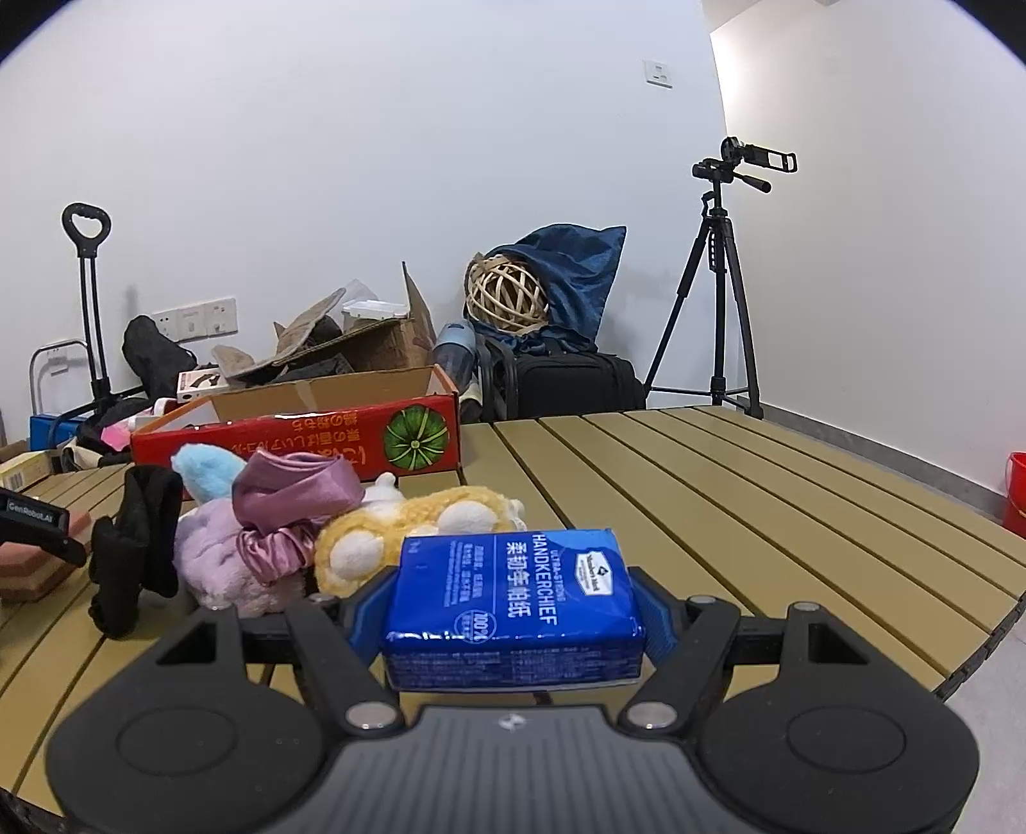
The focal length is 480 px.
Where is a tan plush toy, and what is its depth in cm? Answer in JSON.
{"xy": [361, 539], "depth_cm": 19.5}
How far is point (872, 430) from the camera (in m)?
1.83
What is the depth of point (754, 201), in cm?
225.4
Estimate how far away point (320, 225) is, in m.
0.98
